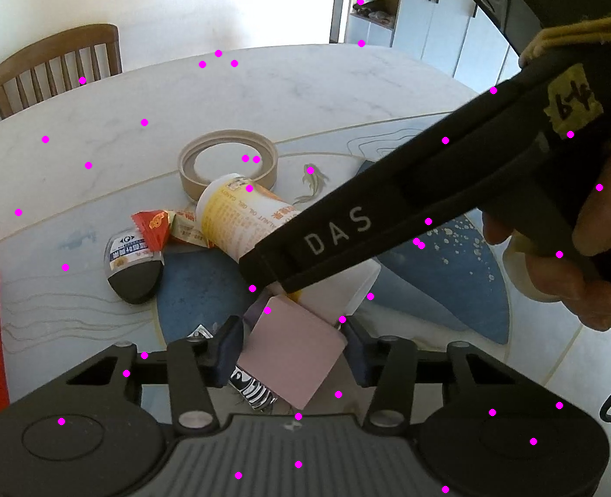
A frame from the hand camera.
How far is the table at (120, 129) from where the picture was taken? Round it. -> 11 in
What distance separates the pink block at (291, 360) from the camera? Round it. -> 5 in
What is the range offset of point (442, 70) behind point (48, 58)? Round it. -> 52 in
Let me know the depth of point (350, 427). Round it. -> 2 in
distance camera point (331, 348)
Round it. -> 5 in
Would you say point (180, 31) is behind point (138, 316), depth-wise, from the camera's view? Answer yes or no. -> yes
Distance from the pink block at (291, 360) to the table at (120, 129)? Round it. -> 12 in
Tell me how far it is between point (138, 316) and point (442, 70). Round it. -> 97 in
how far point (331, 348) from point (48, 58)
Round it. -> 43 in
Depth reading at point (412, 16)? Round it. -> 75 in
